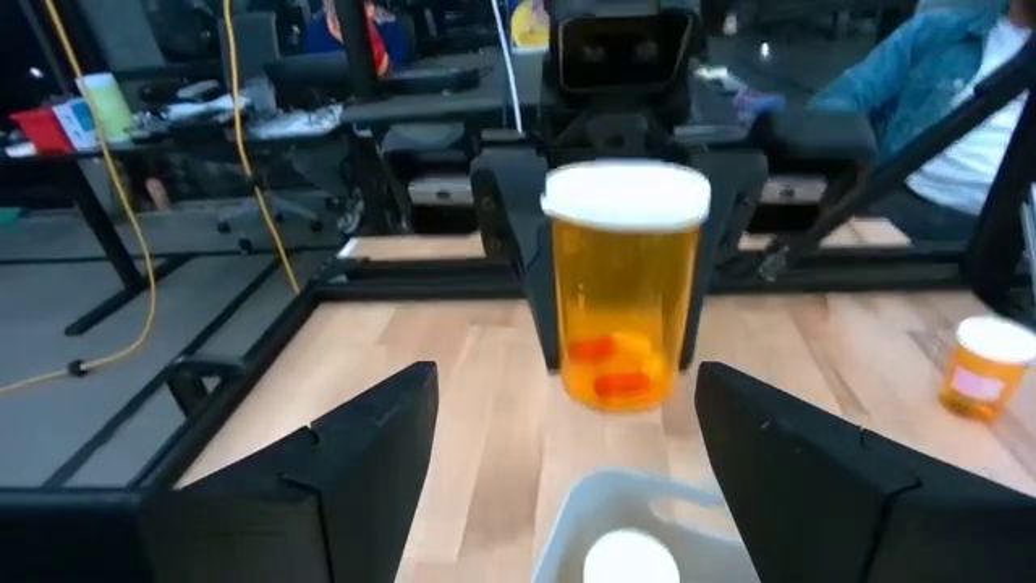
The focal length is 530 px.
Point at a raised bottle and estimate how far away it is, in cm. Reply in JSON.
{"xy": [624, 284], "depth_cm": 13.3}
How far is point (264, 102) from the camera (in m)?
1.516
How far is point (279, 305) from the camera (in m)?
1.855
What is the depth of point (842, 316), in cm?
48.4
